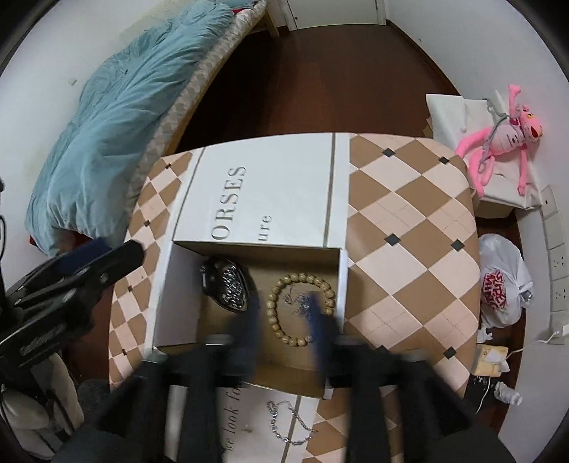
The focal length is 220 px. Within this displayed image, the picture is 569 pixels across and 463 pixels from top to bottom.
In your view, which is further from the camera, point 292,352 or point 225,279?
point 225,279

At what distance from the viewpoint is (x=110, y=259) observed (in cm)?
10.0

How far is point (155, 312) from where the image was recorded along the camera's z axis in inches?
11.09

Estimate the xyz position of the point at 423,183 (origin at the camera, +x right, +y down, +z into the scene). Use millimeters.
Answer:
(175, -72, 226)

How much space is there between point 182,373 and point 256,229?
0.217 meters

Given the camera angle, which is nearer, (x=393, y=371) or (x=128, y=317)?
(x=393, y=371)

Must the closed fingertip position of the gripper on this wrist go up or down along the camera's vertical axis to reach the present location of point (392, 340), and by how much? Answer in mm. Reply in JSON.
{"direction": "down", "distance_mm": 65}

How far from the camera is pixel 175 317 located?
21.6 cm

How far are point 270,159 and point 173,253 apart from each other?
0.184 m

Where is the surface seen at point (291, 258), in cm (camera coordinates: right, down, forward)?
(0.8, 1.5, 20.7)

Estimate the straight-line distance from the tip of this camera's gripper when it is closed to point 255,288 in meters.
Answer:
0.123

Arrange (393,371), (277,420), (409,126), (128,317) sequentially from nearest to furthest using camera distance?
(393,371)
(277,420)
(128,317)
(409,126)

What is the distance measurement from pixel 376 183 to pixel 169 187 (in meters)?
0.338

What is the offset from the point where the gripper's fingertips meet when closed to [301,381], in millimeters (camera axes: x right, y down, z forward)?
(16, 88, 37)

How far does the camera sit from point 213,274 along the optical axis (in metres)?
0.247

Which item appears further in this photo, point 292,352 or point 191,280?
point 191,280

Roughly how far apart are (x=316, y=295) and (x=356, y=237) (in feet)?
0.254

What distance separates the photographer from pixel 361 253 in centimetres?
22.7

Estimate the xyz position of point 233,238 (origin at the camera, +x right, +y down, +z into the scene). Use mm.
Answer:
(-64, -5, 278)

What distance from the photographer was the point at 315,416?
18.4 cm

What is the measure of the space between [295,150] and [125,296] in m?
0.376

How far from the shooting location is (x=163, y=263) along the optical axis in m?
0.302

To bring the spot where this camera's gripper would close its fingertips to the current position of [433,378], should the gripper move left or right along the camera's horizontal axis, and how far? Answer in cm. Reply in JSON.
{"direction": "right", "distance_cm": 5.3}

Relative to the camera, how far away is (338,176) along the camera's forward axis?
0.858 feet

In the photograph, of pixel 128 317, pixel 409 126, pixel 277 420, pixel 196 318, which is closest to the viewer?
pixel 277 420

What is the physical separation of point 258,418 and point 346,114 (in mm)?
1071

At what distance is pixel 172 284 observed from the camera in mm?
214
